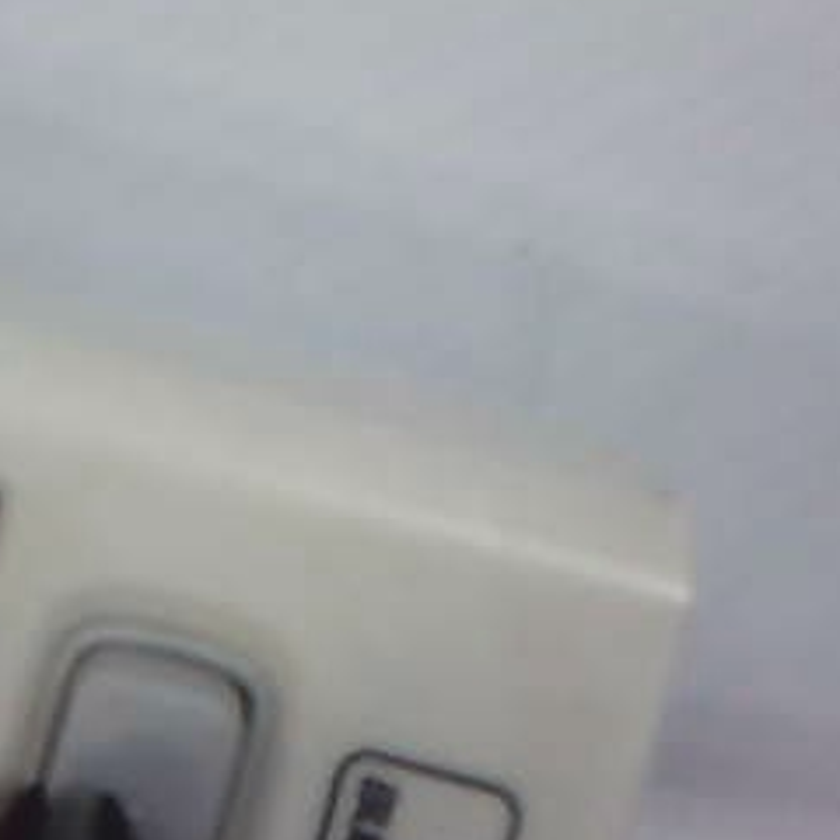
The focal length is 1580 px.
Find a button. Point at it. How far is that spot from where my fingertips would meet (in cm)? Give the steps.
Where the fingertips would meet: pixel (66, 823), depth ≈ 9.5 cm
Button: pixel (138, 750), depth ≈ 10.3 cm
Ahead = object depth - fingertip depth = 10.3 - 9.5 = 0.8 cm
Right of the fingertips ≈ 0.4 cm
Down from the fingertips ≈ -0.1 cm
Straight-line distance = √(ahead² + right² + down²) = √(0.8² + 0.4² + (-0.1)²) = 0.9 cm
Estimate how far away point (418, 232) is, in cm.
13.9
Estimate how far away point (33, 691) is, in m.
0.103
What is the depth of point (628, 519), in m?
0.105
